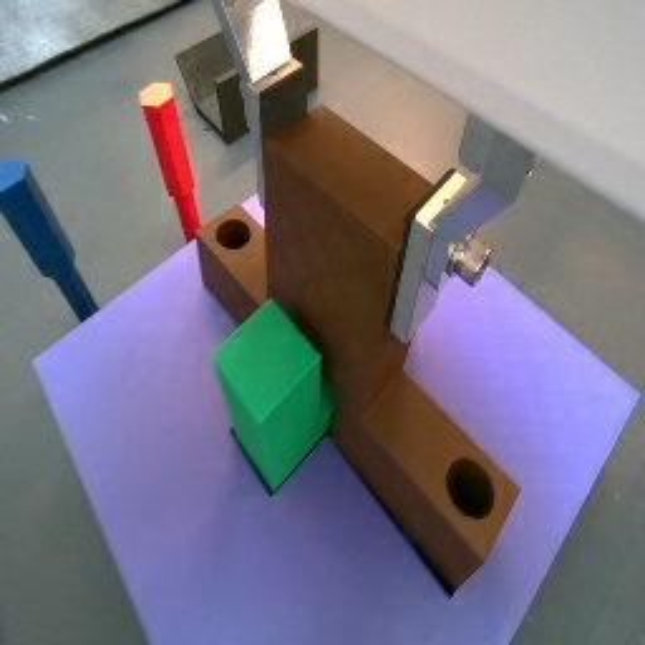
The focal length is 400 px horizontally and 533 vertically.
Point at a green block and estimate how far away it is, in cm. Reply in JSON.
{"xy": [280, 406], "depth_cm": 14.3}
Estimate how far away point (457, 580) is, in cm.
15.7
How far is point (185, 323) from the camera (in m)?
0.225
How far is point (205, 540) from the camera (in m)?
0.172
